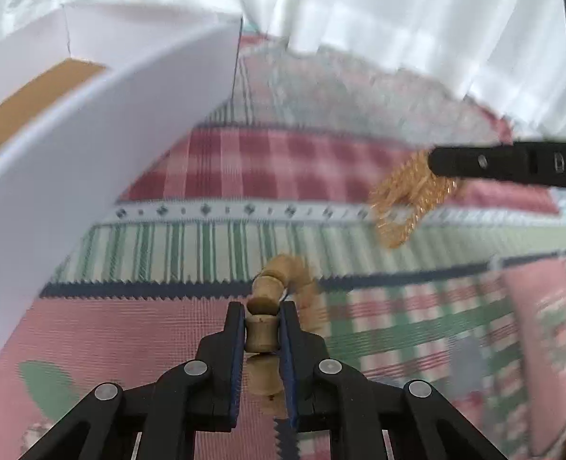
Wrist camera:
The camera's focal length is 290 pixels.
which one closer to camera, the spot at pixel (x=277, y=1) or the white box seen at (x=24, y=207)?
The white box seen at (x=24, y=207).
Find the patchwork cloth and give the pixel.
(x=166, y=349)
